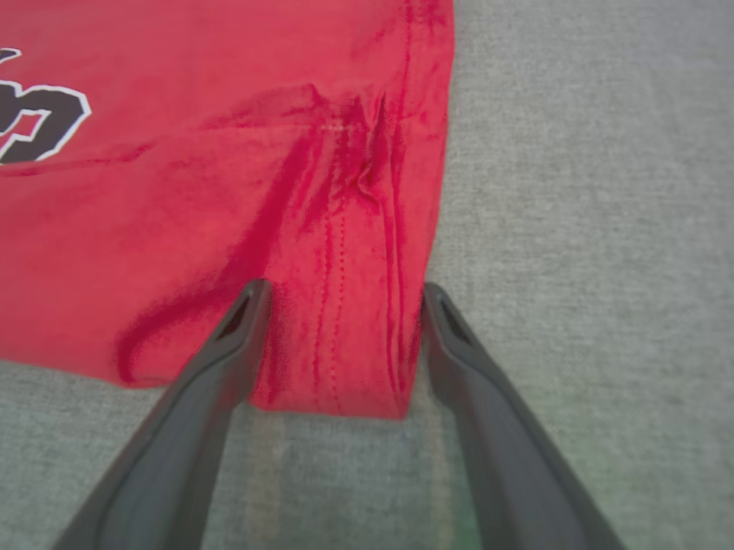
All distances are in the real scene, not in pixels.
The distance of pixel (18, 526) from pixel (374, 121) is about 5.8 inches.
Of pixel (18, 526) and pixel (160, 116), the shallower in depth is pixel (18, 526).
The distance from the camera to pixel (119, 174) comes out to 4.8 inches.
